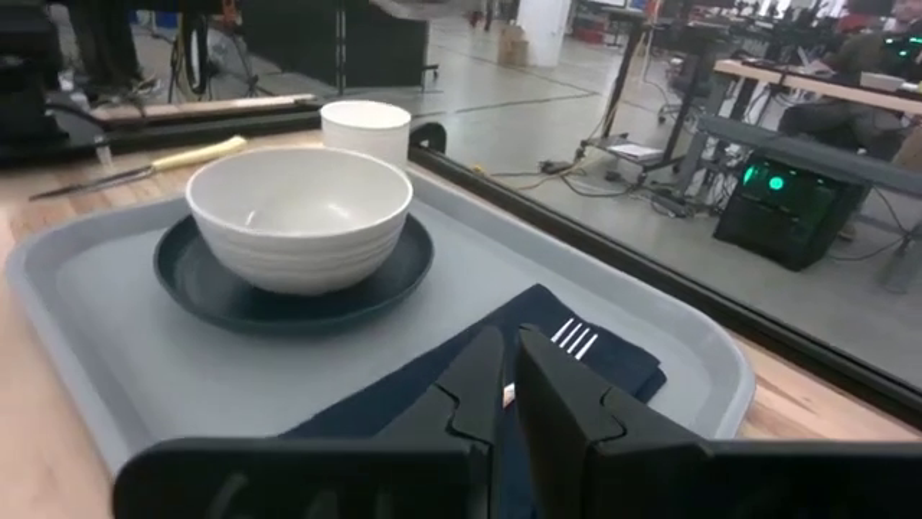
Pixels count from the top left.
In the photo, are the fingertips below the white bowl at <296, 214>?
yes
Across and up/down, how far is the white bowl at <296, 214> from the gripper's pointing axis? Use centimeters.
left 14.6 / down 4.2
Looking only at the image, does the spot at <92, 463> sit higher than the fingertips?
no
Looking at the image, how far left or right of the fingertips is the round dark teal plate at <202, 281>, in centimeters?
left 18.9
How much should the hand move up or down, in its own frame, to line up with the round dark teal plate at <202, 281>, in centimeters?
down 6.9
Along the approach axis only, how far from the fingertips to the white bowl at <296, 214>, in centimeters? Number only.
27.3
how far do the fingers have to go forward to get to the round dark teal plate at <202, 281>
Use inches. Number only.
7.8
